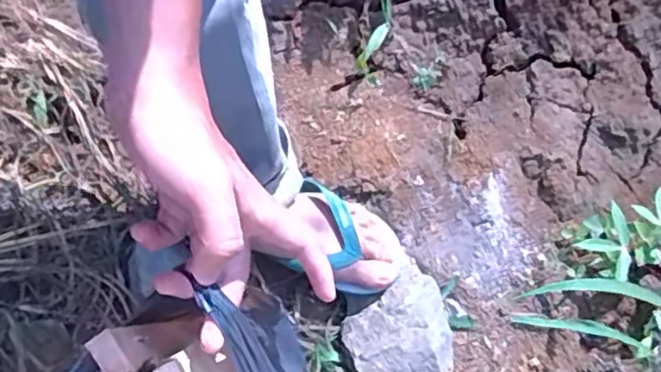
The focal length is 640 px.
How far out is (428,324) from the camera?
26.05 inches

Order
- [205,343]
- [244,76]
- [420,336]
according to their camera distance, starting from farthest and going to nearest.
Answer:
[420,336] > [244,76] > [205,343]

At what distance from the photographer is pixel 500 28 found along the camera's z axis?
0.839m

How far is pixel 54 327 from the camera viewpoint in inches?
27.16

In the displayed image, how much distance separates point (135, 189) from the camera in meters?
0.753

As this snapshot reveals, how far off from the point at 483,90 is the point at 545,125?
0.094 metres

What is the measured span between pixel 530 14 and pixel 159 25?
0.630m

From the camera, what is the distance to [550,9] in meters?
0.830

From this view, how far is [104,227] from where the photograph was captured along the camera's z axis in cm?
74.8

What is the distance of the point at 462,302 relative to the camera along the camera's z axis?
0.741m

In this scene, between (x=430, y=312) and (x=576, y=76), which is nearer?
(x=430, y=312)

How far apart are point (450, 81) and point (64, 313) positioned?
1.736ft

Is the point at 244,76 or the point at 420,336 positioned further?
the point at 420,336

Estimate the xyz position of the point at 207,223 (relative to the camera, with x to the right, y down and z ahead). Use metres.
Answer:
(-0.060, 0.019, 0.326)

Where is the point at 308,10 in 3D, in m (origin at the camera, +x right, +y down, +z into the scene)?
(-0.026, -0.223, 0.840)

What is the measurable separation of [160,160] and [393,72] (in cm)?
55.7

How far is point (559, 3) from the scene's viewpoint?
2.712ft

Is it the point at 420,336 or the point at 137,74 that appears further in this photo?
the point at 420,336

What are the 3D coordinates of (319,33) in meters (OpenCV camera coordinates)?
(-0.012, -0.195, 0.839)

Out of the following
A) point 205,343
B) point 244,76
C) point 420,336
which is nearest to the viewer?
point 205,343

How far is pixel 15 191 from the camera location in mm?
735

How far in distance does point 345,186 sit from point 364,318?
17.4 centimetres

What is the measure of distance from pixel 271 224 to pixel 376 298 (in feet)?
1.093
